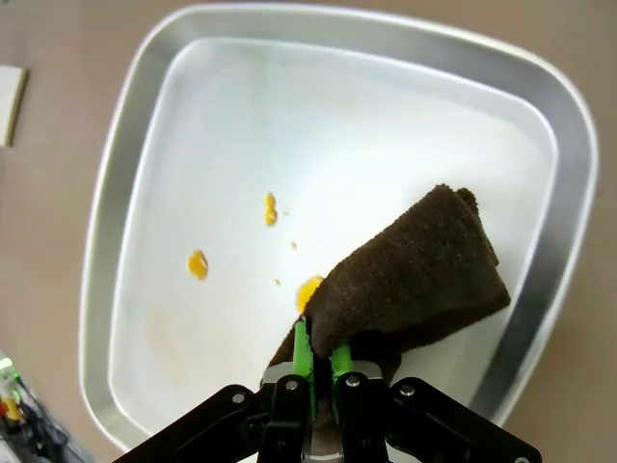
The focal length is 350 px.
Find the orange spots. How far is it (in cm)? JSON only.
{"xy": [198, 262], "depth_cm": 23.0}
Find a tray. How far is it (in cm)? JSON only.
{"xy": [120, 192], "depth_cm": 23.8}
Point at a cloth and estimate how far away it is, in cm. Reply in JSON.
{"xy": [415, 280], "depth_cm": 11.9}
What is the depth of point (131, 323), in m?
0.256
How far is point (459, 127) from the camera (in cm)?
17.2
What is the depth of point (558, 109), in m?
0.145
